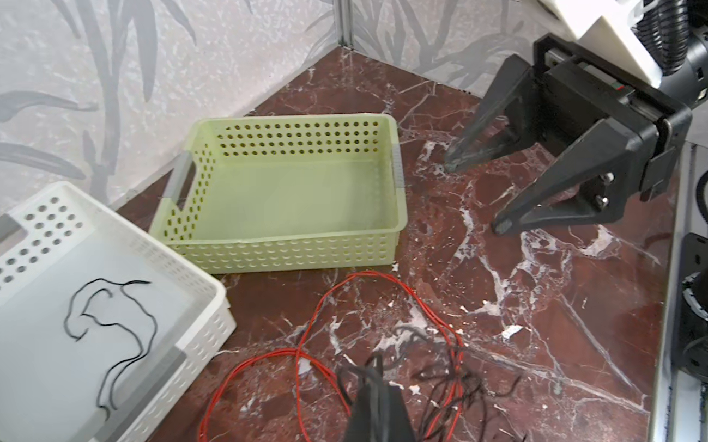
The surface at x=319, y=45 sits 84.4 centimeters from the camera.
From the viewpoint of this photo, the surface at x=518, y=255 is 48.9 centimeters away.
Looking at the surface at x=525, y=433 and the surface at x=114, y=287, what sits nearer the lens is the surface at x=525, y=433.
The depth at the surface at x=12, y=8 is 42.0 centimeters.
From where the picture was taken, the surface at x=665, y=111 is about 16.8 centimeters away.
Measured point to point, the surface at x=525, y=433 and the surface at x=665, y=111 are 32.5 centimeters apart.
